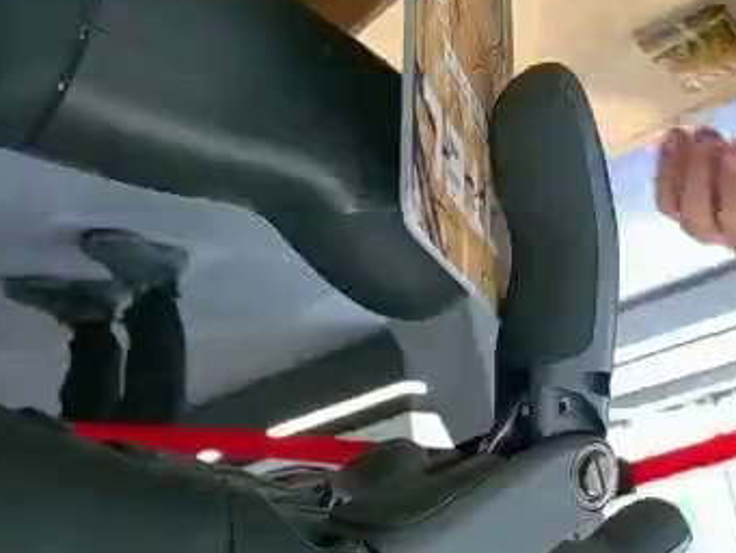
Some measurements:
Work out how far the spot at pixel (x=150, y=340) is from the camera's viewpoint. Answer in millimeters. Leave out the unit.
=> 2555
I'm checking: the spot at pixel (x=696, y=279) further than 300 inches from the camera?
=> Nope
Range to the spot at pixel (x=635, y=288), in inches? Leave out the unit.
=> 139
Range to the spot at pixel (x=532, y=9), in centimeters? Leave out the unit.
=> 49
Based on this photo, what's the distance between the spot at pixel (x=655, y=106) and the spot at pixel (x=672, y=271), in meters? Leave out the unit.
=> 2.94
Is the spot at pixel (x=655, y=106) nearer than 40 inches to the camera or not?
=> Yep
